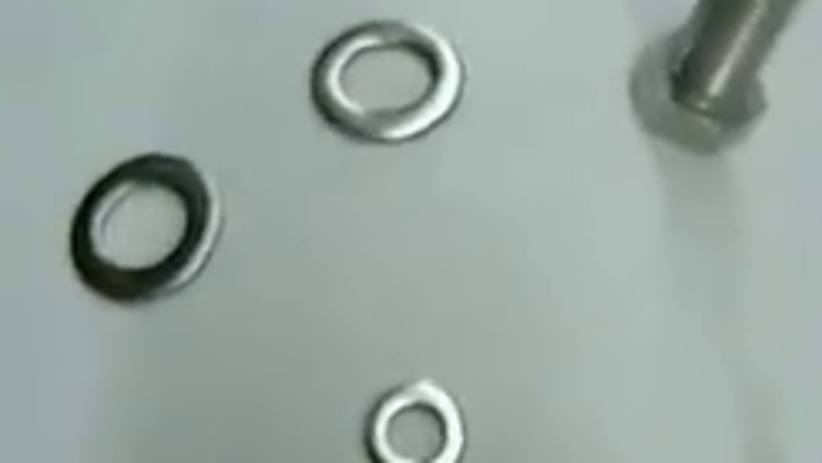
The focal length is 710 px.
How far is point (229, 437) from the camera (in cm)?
13.6
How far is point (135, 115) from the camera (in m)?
0.160
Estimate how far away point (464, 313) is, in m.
0.143
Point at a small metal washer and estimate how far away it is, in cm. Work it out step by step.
Position in the image: (357, 119)
Edges: (313, 82), (461, 82)
Size in the image = 461 − 313 = 148 px
Actual size ≈ 3.5 cm
Distance from the camera = focal length × actual size ÷ size in the image = 710 × 3.5 ÷ 148 = 16.8 cm
